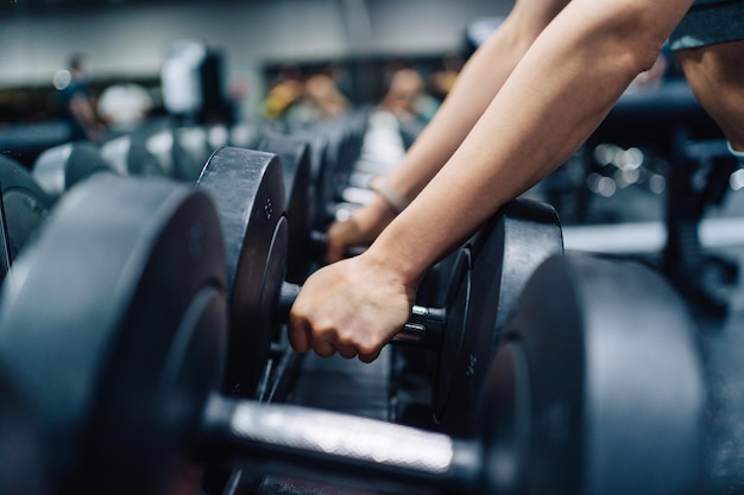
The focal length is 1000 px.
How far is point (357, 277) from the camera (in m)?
1.003
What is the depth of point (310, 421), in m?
0.786
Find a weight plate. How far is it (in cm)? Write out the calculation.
Pixel: (250, 254)
Edge pixels: (247, 150), (252, 394)
Span in the image = √((252 - 247)² + (394 - 150)²) = 244 px
Actual span ≈ 23.6 cm
Depth = focal length · actual span / span in the image = 1000 · 23.6 / 244 = 96.7 cm
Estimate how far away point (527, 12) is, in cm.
127.0
